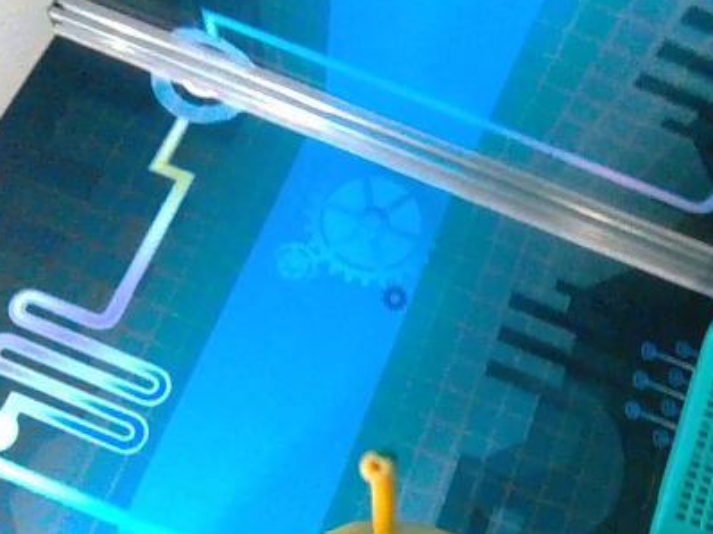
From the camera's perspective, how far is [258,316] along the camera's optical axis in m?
0.777

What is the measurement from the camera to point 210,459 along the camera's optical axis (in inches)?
28.51

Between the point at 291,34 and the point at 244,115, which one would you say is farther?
the point at 244,115

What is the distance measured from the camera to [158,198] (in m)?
0.816

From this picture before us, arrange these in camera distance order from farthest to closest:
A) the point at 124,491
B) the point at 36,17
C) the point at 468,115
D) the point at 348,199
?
the point at 36,17 → the point at 348,199 → the point at 468,115 → the point at 124,491

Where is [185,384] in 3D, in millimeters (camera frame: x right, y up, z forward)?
(-182, -126, 749)

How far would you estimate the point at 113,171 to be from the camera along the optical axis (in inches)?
32.44

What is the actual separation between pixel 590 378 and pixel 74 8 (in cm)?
74.5

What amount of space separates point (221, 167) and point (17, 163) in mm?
231

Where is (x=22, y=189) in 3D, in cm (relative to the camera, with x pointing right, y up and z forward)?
(-37.9, 8.8, 81.0)

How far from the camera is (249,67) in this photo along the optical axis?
845mm

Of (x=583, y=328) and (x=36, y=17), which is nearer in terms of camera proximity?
(x=583, y=328)

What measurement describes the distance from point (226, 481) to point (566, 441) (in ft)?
1.202

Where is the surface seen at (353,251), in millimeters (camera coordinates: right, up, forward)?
(-3, 17, 809)

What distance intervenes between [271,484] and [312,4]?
490 mm

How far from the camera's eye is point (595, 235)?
32.33 inches

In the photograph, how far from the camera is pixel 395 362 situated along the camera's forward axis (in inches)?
30.27

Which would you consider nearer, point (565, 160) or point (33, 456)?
point (33, 456)

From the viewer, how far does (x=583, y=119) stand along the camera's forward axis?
0.702m

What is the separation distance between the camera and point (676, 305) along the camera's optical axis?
2.658 feet

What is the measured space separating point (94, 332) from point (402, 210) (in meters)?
0.369

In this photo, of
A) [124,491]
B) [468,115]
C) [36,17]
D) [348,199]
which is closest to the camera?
[124,491]

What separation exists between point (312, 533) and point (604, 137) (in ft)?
1.644
